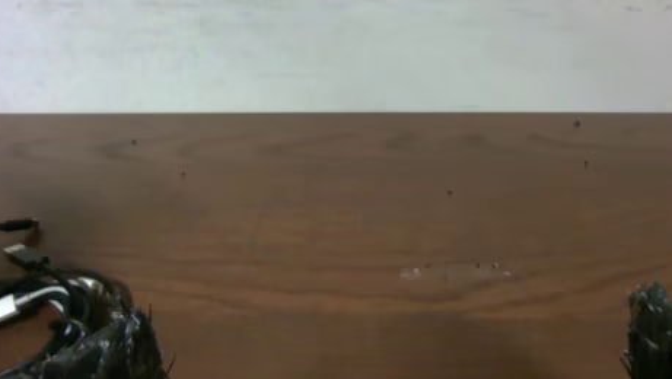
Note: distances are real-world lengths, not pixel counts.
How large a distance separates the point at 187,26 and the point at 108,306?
0.371 meters

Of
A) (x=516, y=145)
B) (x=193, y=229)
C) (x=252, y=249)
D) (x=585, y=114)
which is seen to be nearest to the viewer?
(x=252, y=249)

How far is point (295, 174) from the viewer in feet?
1.613

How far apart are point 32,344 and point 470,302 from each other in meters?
0.293

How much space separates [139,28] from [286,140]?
0.232 m

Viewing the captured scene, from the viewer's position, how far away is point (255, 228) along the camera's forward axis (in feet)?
1.374

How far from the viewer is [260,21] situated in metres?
0.569

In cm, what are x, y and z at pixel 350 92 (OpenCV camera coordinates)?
(2.0, -12.3, 60.0)

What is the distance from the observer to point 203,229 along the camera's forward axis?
1.387ft

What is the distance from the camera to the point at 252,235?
411 mm

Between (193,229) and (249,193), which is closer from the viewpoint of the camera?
(193,229)

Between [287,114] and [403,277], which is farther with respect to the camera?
[287,114]

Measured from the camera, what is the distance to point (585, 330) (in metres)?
0.296

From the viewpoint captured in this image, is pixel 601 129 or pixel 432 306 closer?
pixel 432 306

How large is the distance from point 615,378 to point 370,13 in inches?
17.41

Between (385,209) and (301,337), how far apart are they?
0.154 metres

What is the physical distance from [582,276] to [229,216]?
0.977 ft

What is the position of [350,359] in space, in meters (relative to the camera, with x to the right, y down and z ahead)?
(0.010, 0.106, 0.297)

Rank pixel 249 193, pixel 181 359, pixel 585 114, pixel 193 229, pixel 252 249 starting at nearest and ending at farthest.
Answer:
1. pixel 181 359
2. pixel 252 249
3. pixel 193 229
4. pixel 249 193
5. pixel 585 114

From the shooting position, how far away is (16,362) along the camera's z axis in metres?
0.320

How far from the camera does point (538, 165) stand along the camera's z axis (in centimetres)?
47.0

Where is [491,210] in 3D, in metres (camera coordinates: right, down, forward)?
(0.140, 0.019, 0.413)

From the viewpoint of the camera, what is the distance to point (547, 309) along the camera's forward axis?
313mm
